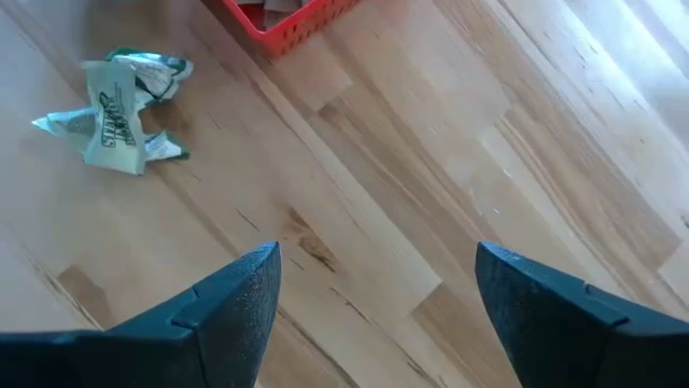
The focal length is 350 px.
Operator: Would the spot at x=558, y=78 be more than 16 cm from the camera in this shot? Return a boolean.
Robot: true
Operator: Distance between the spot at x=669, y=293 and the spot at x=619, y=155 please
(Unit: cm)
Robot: 11.1 cm
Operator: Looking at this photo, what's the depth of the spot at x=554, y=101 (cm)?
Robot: 26.5 cm
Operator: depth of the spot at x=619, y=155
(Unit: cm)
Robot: 26.9 cm
